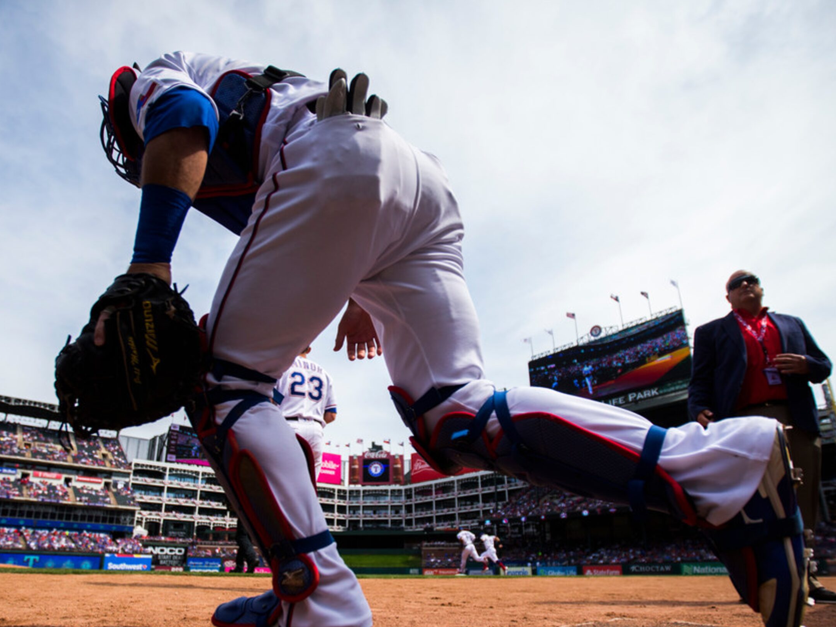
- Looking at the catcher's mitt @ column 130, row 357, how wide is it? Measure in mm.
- Around 294 millimeters
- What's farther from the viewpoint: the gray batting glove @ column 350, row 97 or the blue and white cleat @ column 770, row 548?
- The gray batting glove
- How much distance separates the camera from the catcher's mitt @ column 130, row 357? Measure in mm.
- Around 1095 millimeters
